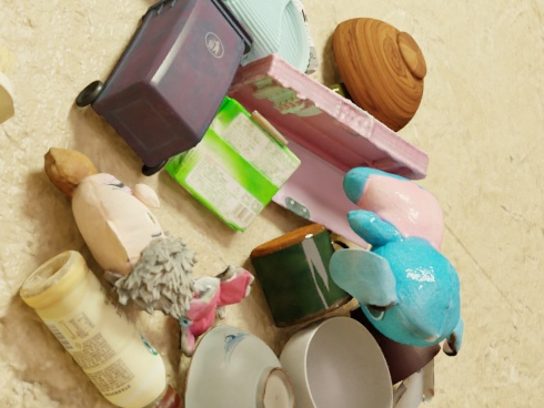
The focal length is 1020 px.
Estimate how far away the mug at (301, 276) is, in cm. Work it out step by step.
Opposite edges: (254, 277), (349, 245)
True span ≈ 10.0 cm
Span in pixels = √((349 − 254)² + (277 − 245)²) = 100 px
Distance = focal length × true span ÷ span in pixels = 1020 × 10.0 ÷ 100 = 102.0 cm
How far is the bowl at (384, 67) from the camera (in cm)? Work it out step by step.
Opposite edges: (385, 22), (386, 126)
True span ≈ 12.4 cm
Span in pixels = √((386 − 385)² + (126 − 22)²) = 104 px
Distance = focal length × true span ÷ span in pixels = 1020 × 12.4 ÷ 104 = 121.6 cm
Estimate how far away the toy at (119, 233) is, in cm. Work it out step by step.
Opposite edges: (79, 152), (177, 318)
True span ≈ 16.0 cm
Span in pixels = √((177 − 79)² + (318 − 152)²) = 193 px
Distance = focal length × true span ÷ span in pixels = 1020 × 16.0 ÷ 193 = 84.6 cm
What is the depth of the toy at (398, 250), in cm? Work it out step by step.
Opposite edges: (395, 174), (395, 342)
True span ≈ 17.1 cm
Span in pixels = 342 − 174 = 168 px
Distance = focal length × true span ÷ span in pixels = 1020 × 17.1 ÷ 168 = 103.8 cm
